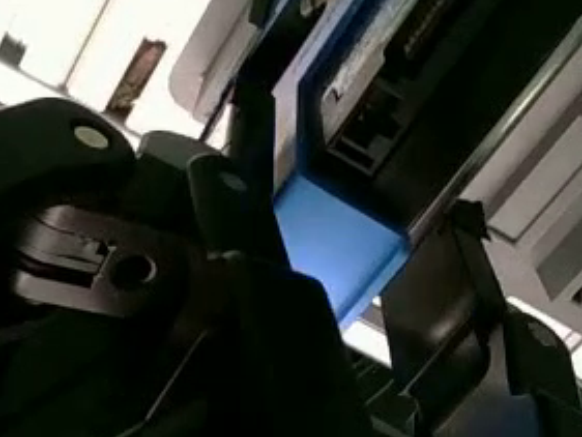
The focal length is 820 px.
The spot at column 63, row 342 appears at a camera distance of 103 mm.
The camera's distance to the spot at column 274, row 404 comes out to 75 mm.
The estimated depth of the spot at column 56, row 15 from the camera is 269 mm.
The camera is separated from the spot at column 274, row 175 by 126 mm.
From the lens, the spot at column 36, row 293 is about 102 mm away.
